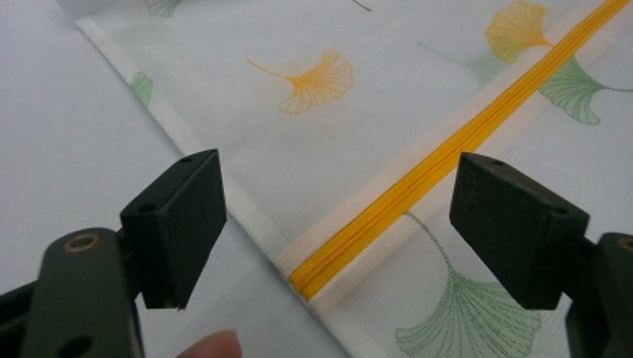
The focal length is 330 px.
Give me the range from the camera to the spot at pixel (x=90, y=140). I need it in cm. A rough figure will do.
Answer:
About 17 cm.
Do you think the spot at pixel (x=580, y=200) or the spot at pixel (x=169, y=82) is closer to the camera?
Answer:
The spot at pixel (x=580, y=200).
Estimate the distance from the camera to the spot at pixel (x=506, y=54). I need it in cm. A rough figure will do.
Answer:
About 18 cm.
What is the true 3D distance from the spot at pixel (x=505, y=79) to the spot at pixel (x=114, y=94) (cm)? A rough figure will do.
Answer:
About 22 cm.
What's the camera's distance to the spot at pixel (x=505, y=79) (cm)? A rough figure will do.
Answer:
About 17 cm.
